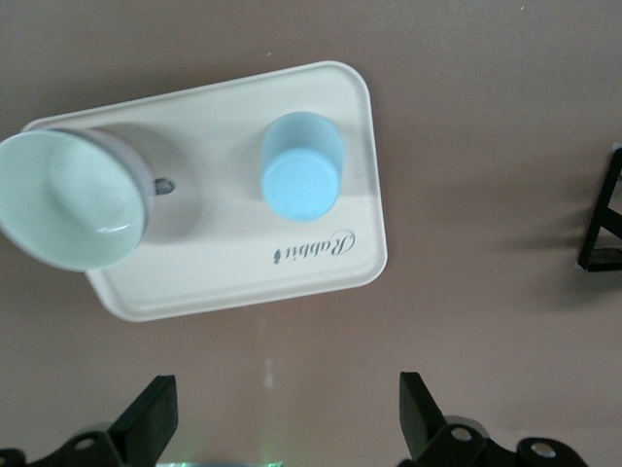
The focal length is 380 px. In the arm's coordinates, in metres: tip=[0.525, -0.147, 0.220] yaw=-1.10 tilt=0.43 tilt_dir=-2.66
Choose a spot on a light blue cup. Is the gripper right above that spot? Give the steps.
Light blue cup: at (302, 178)
Going straight down, the gripper lands at: (300, 188)
Gap right in the image ≈ 0.005 m
Gap up in the image ≈ 0.042 m
Image right, in the arm's axes = (cos(yaw), sin(yaw)) = (cos(-1.10), sin(-1.10)) = (0.454, -0.891)
Image up, in the arm's axes = (-sin(yaw), cos(yaw)) = (0.891, 0.454)
Move = gap right * image right + gap up * image up = 0.005 * (0.454, -0.891) + 0.042 * (0.891, 0.454) = (0.040, 0.015) m
New position = tip + move = (0.525, -0.147) + (0.040, 0.015) = (0.565, -0.132) m
Distance to move = sqrt(0.040^2 + 0.015^2) = 0.043 m
Lined up (within 0.02 m)? 0.043 >= 0.02, so no
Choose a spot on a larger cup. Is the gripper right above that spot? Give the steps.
Larger cup: at (73, 200)
Going straight down, the gripper lands at: (300, 188)
Gap right in the image ≈ -0.207 m
Gap up in the image ≈ 0.000 m
Image right, in the arm's axes = (cos(yaw), sin(yaw)) = (cos(-1.10), sin(-1.10)) = (0.454, -0.891)
Image up, in the arm's axes = (-sin(yaw), cos(yaw)) = (0.891, 0.454)
Move = gap right * image right + gap up * image up = -0.207 * (0.454, -0.891) + 0.000 * (0.891, 0.454) = (-0.094, 0.184) m
New position = tip + move = (0.525, -0.147) + (-0.094, 0.184) = (0.431, 0.037) m
Distance to move = sqrt((-0.094)^2 + 0.184^2) = 0.207 m
Lined up (within 0.02 m)? 0.207 >= 0.02, so no
